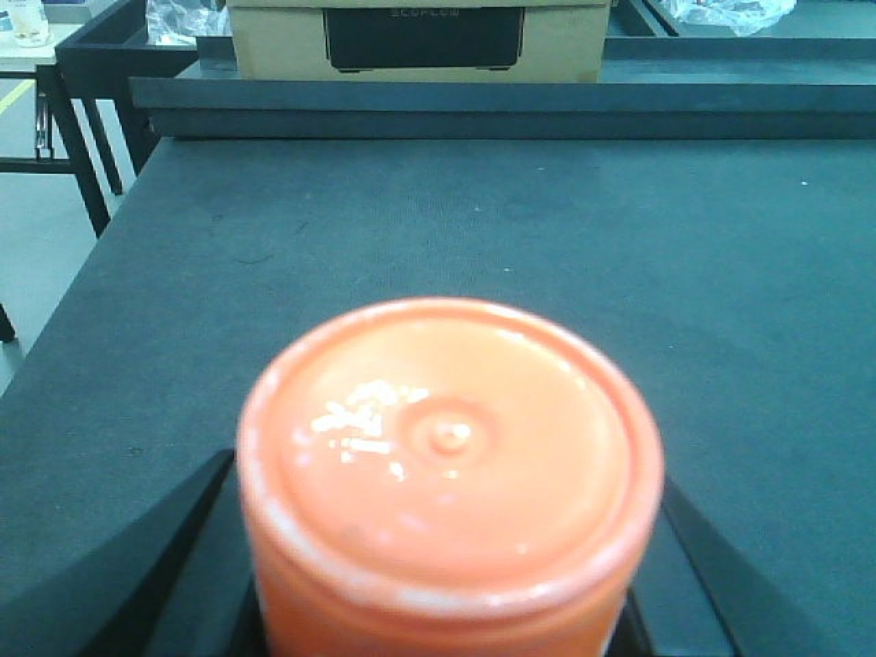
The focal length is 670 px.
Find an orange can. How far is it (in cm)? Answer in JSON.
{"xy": [452, 464], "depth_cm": 8.1}
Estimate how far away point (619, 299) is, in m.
0.651
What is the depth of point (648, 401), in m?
0.548
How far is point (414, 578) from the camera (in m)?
0.071
